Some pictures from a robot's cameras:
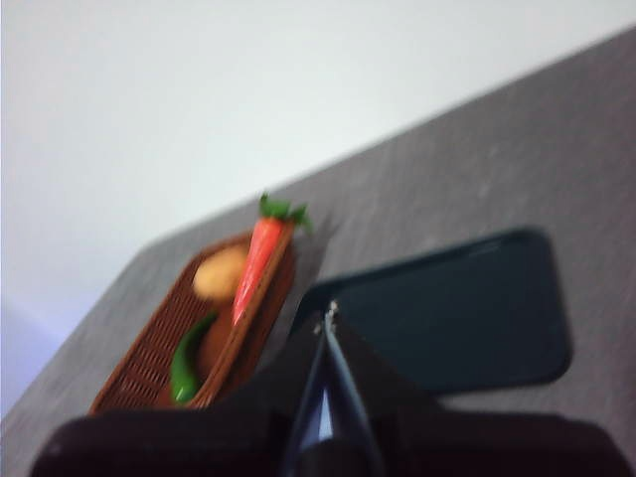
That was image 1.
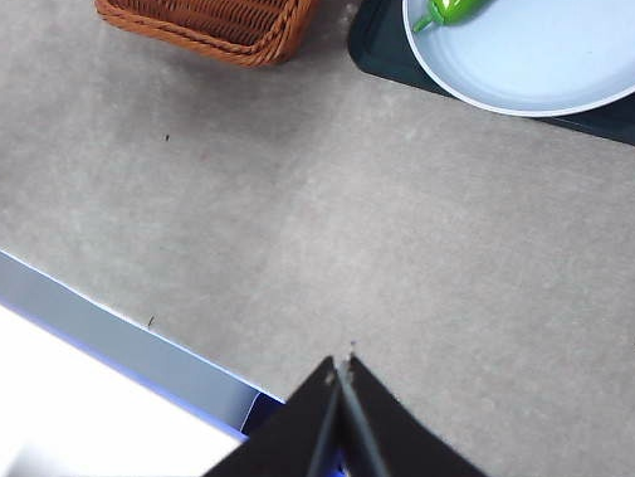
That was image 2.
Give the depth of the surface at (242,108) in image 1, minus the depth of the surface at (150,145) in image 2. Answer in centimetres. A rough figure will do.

29

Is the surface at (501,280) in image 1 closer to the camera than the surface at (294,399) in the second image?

No.

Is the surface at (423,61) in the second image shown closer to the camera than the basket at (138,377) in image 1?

Yes.

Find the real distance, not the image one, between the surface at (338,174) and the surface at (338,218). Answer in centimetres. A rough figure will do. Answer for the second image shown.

3

